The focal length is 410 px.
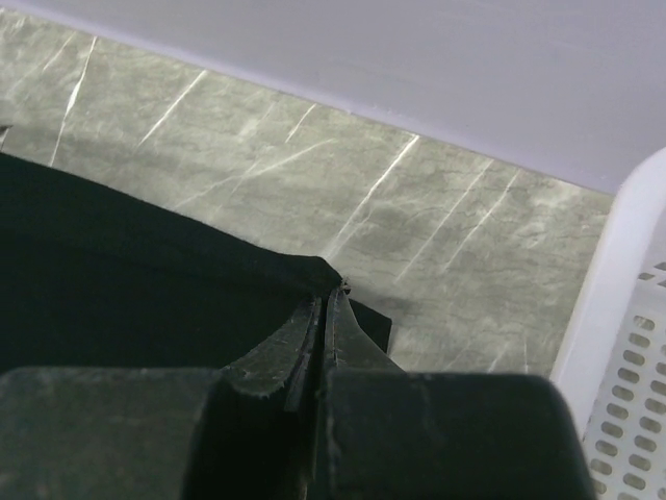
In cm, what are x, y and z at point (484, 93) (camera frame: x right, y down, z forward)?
(8.7, -9.4, 24.8)

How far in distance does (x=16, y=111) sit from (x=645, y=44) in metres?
0.416

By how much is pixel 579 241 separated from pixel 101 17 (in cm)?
35.0

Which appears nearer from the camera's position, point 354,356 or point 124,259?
point 354,356

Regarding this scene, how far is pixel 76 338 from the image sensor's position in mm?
241

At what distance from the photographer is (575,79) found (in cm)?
24.3

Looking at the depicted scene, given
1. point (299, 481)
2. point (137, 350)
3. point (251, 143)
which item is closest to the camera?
point (299, 481)

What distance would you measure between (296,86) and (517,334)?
20.2cm

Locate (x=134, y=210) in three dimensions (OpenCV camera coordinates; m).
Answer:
(-0.125, -0.022, 0.246)

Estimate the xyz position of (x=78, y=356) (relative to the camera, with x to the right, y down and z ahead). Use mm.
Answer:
(-156, 65, 240)

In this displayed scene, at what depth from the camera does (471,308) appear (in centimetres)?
22.8

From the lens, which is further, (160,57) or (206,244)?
(160,57)

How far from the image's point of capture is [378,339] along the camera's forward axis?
0.748ft

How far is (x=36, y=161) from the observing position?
0.279 metres

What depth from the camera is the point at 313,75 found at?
264mm

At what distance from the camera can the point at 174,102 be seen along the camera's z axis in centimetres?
27.4

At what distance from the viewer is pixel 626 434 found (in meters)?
0.206

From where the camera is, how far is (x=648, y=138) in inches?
9.12

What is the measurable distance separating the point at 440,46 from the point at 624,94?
0.112 metres

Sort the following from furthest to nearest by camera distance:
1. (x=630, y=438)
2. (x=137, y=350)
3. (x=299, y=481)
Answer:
(x=137, y=350) → (x=630, y=438) → (x=299, y=481)

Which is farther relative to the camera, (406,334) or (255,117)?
(255,117)

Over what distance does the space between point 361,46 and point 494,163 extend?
0.114m

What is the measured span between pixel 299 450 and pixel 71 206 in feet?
0.820
